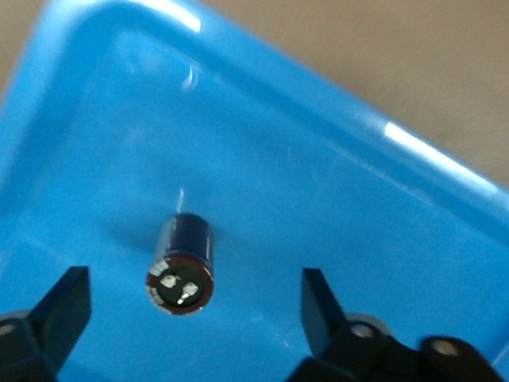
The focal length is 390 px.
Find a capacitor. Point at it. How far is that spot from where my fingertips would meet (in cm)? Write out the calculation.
Where the fingertips would meet: pixel (195, 292), depth ~ 16.4 cm
Capacitor: pixel (179, 284), depth ~ 17.0 cm
Forward = object depth - fingertip depth = 17.0 - 16.4 = 0.6 cm
Right of the fingertips ~ -0.7 cm
Down from the fingertips ~ -0.1 cm
Straight-line distance = sqrt(forward**2 + right**2 + down**2) = sqrt(0.6**2 + (-0.7)**2 + (-0.1)**2) = 0.9 cm
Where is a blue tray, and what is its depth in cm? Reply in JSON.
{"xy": [146, 111], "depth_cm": 20.0}
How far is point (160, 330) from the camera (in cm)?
22.9
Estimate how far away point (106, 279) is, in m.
0.221
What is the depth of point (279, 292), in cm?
22.5
